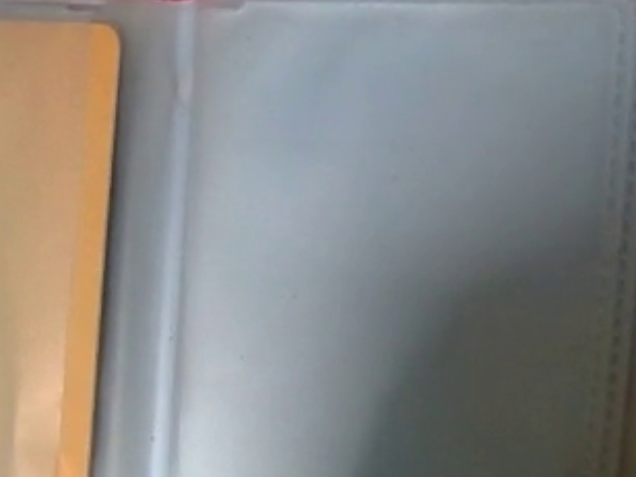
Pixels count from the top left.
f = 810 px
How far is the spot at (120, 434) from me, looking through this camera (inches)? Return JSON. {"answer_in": 4.7}
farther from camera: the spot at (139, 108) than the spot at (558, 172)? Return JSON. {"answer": true}
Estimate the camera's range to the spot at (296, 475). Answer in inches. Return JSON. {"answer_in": 4.1}
